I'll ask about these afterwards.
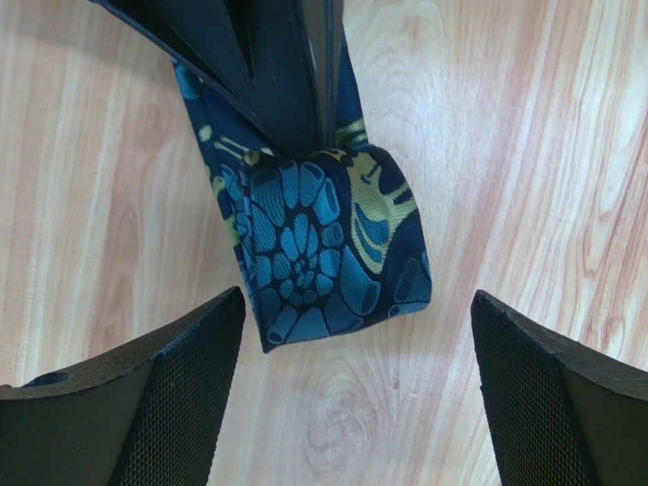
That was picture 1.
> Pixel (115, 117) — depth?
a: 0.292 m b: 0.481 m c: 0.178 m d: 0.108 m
c
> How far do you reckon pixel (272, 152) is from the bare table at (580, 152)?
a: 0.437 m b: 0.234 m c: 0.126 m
c
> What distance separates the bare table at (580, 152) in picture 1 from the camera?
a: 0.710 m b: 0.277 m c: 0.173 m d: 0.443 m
c
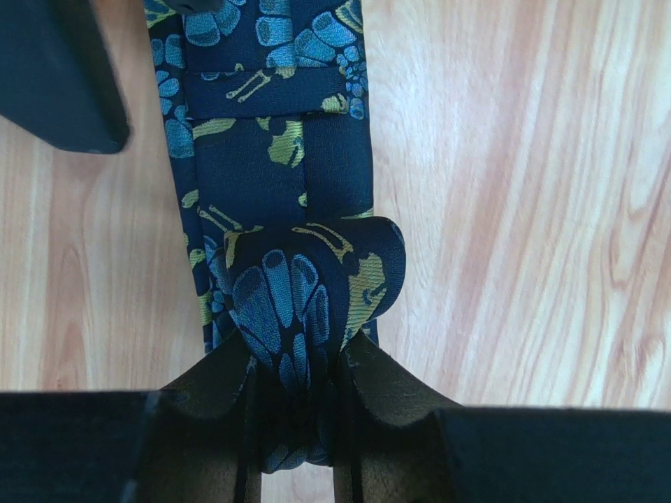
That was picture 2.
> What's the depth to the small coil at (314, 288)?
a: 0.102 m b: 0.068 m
a
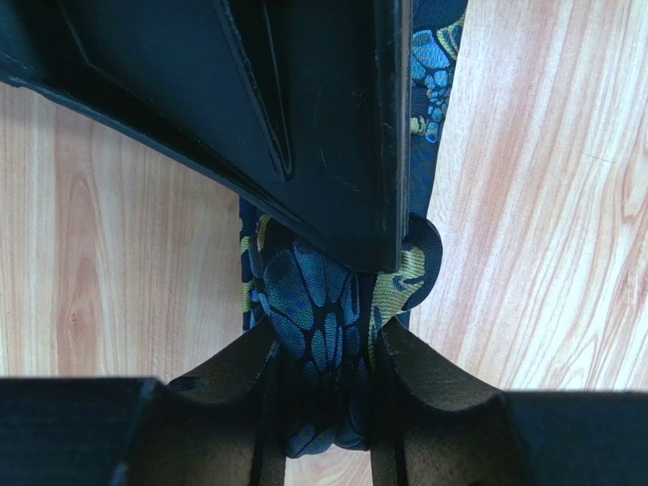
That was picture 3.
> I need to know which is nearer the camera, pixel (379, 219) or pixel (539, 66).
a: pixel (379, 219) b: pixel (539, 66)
a
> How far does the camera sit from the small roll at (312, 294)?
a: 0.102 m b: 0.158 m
a
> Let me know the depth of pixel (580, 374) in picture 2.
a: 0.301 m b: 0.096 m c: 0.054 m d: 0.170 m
d
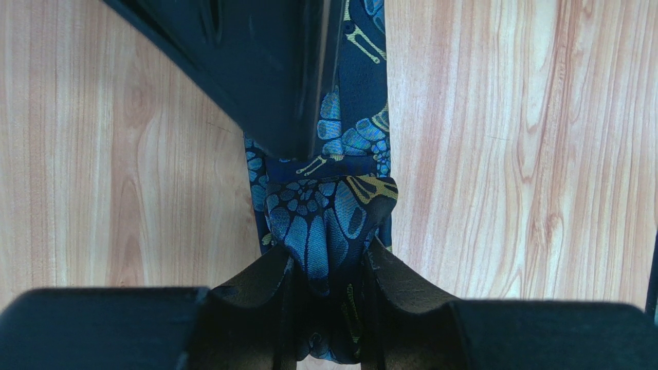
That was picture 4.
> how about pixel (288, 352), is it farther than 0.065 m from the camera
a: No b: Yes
b
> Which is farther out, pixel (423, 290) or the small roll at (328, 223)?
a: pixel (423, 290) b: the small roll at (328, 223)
b
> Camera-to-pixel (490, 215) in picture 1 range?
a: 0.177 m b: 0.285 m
a
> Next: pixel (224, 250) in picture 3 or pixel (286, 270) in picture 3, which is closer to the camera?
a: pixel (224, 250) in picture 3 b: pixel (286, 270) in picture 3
b
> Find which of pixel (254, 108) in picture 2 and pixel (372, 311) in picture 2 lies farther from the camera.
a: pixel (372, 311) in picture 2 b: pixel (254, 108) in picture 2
b
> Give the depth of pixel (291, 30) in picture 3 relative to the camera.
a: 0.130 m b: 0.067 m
b
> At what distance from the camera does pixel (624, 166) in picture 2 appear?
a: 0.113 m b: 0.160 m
b
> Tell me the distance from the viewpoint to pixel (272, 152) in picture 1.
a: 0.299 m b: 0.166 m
b
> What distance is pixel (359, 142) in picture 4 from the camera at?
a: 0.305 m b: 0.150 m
b
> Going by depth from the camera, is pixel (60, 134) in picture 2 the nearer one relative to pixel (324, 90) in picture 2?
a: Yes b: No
a
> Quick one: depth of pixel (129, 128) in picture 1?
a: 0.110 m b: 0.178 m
b
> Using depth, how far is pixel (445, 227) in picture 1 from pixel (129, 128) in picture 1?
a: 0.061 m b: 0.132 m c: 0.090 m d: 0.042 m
b
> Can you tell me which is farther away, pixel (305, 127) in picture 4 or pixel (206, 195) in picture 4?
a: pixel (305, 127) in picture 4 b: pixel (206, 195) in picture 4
b
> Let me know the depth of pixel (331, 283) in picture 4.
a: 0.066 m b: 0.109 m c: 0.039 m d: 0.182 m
b
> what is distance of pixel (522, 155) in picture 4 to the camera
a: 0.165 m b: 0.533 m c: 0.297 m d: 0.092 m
a
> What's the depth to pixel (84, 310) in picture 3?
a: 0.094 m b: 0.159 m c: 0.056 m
b
